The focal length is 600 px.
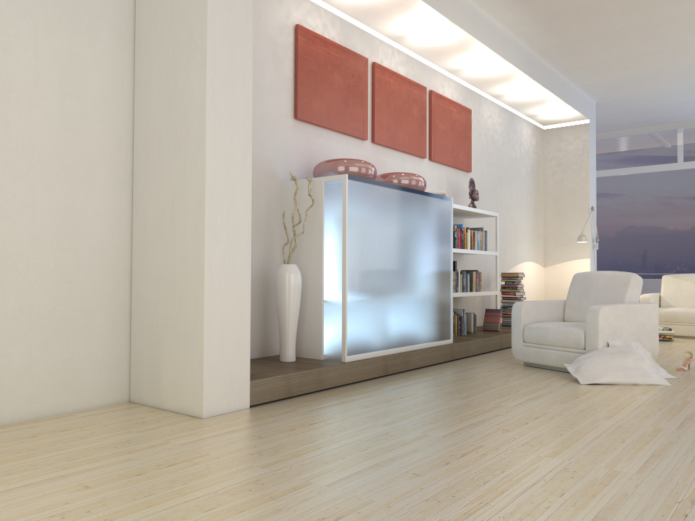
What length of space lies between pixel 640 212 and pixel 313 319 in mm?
13814

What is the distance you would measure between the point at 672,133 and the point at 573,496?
36.0 ft

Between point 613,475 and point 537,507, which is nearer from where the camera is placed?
point 537,507

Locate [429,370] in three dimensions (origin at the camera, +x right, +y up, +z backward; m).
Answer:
(0.70, -0.94, -5.11)

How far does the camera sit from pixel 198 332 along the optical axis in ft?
11.1

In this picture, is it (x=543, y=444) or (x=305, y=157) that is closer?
(x=543, y=444)

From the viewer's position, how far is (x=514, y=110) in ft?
28.7

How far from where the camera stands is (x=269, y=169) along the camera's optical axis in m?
4.78

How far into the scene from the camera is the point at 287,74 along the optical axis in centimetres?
496

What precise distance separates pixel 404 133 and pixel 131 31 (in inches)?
124

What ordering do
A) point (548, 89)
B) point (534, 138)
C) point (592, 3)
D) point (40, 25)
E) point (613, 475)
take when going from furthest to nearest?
point (534, 138)
point (548, 89)
point (592, 3)
point (40, 25)
point (613, 475)

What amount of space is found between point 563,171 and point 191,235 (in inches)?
296

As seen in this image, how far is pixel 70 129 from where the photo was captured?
352 centimetres

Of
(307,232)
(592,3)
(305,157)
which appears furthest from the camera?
(592,3)

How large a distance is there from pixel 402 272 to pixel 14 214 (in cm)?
291

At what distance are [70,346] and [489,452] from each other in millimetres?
2414

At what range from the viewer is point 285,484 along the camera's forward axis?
231 centimetres

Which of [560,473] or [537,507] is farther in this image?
[560,473]

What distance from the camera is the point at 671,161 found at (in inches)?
624

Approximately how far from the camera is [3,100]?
323 cm

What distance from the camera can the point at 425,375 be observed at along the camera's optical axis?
4864 millimetres

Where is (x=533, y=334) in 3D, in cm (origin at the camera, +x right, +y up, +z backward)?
(164, -65, -529)

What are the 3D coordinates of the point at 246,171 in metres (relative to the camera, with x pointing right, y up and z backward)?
(-0.61, 0.54, -3.63)
